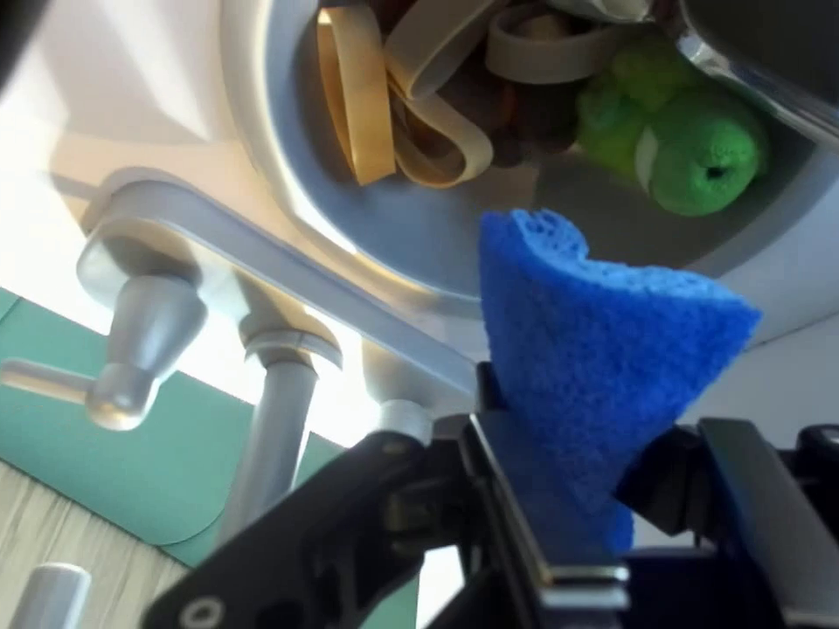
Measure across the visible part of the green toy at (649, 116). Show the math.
Actual span ≈ 5.1 cm
Endpoints: (600, 75), (741, 192)
Span in the image = sqrt((741 - 600)^2 + (192 - 75)^2) = 183 px
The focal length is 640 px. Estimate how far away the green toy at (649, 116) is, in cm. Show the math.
Distance = focal length * actual span / span in the image = 640 * 5.1 / 183 = 17.8 cm
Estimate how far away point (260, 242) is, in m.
0.206
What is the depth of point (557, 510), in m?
0.093
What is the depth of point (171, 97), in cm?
17.2
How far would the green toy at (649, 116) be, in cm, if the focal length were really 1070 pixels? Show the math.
Distance = focal length * actual span / span in the image = 1070 * 5.1 / 183 = 29.8 cm
